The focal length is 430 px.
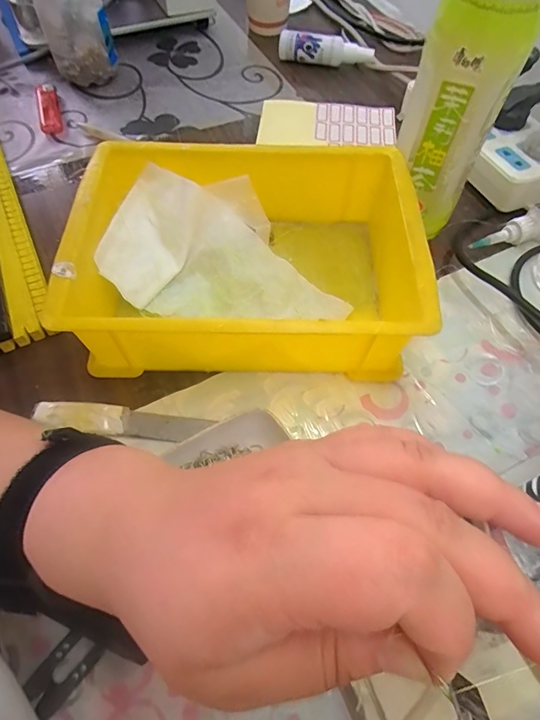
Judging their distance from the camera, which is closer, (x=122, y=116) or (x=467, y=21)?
(x=467, y=21)

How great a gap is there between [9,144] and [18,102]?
7.0cm

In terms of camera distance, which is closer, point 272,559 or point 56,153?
point 272,559

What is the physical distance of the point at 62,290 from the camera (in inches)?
10.47

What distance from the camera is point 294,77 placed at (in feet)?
1.798

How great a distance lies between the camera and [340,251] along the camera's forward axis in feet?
1.222

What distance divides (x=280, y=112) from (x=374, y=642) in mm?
507

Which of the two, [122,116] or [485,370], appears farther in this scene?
[122,116]

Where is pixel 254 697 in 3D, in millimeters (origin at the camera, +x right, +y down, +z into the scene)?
(-4, 87, 111)

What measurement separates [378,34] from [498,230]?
1.234 ft

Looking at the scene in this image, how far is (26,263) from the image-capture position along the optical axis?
35.5 centimetres

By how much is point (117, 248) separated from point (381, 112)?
13.81 inches

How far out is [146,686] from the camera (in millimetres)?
229

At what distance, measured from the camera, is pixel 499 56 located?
0.258m

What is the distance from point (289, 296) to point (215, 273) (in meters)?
0.061

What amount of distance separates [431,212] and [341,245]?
3.01 inches

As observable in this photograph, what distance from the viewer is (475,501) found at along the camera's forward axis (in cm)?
12.2

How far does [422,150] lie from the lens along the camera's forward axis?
0.318m

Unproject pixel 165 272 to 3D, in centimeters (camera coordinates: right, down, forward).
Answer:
(-8.5, -7.1, 34.8)

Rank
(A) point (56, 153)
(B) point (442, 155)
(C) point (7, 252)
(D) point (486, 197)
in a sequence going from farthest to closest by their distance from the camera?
(A) point (56, 153), (D) point (486, 197), (C) point (7, 252), (B) point (442, 155)

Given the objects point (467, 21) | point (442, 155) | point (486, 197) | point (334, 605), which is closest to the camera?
point (334, 605)

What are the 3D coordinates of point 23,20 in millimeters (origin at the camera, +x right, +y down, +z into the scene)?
(-297, -409, 517)

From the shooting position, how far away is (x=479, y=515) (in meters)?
0.122
